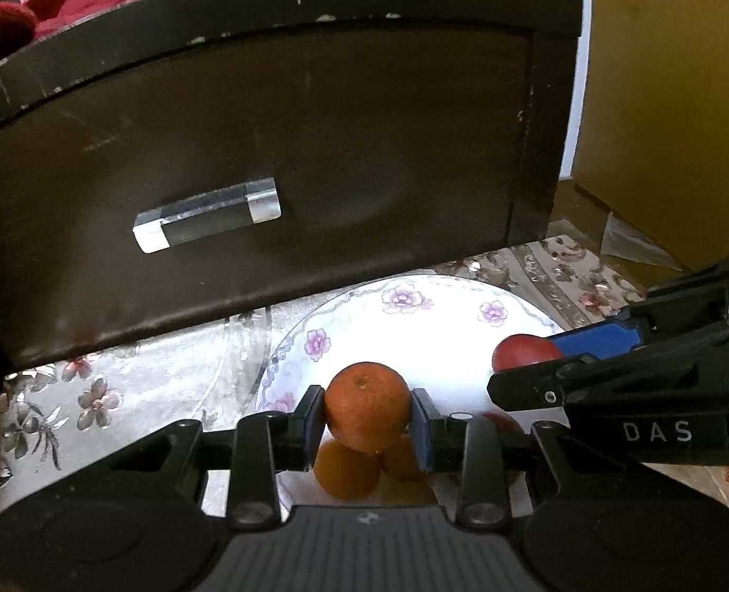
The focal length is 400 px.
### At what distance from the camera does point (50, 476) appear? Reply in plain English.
The estimated depth of point (50, 476) from the camera is 7.0in.

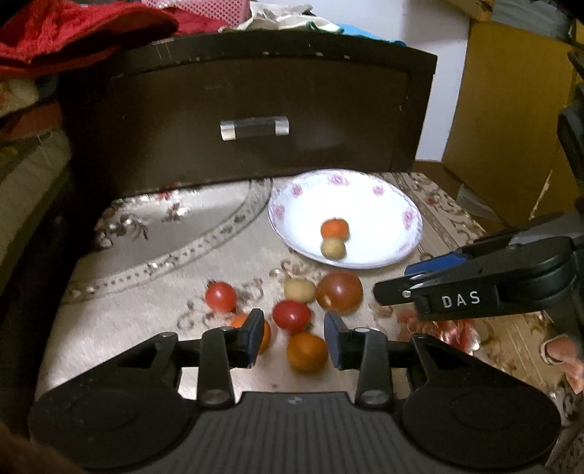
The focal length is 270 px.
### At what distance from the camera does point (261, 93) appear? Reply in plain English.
The estimated depth of point (261, 93) from the camera is 12.0in.

